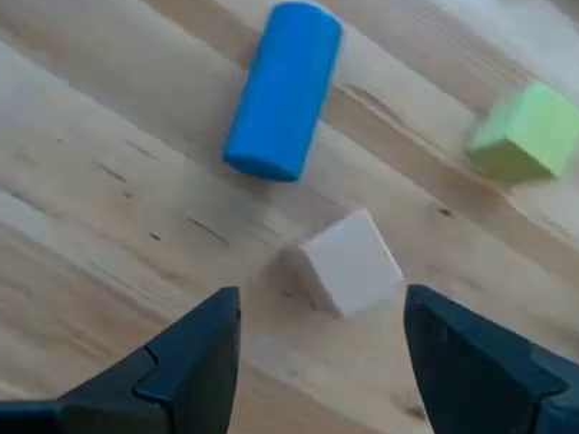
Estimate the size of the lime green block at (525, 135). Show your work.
Physical size ≈ 3.8 cm
Edges: (492, 112), (567, 165)
Size in pixels = √((567 - 492)² + (165 - 112)²) = 92 px
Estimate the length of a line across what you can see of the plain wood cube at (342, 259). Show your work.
Physical size ≈ 3.1 cm
Edges: (325, 229), (368, 305)
Size in pixels = √((368 - 325)² + (305 - 229)²) = 87 px
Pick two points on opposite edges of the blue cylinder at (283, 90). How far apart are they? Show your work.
Physical size ≈ 2.9 cm
Edges: (248, 79), (321, 102)
Size in pixels = √((321 - 248)² + (102 - 79)²) = 77 px
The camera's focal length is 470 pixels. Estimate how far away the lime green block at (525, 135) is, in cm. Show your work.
Distance = focal length · physical size / size in pixels = 470 · 3.8 / 92 = 19.4 cm
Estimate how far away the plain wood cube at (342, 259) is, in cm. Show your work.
Distance = focal length · physical size / size in pixels = 470 · 3.1 / 87 = 16.7 cm
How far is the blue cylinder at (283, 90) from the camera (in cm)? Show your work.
Distance = focal length · physical size / size in pixels = 470 · 2.9 / 77 = 17.7 cm
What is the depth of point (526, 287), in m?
0.218
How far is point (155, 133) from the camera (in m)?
0.183
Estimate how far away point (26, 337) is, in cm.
16.9
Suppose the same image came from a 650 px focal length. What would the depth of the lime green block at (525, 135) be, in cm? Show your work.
Distance = focal length · physical size / size in pixels = 650 · 3.8 / 92 = 26.8 cm
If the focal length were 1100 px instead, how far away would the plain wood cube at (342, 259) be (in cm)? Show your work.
Distance = focal length · physical size / size in pixels = 1100 · 3.1 / 87 = 39.2 cm
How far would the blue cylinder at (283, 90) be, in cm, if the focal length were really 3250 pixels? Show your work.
Distance = focal length · physical size / size in pixels = 3250 · 2.9 / 77 = 122.4 cm
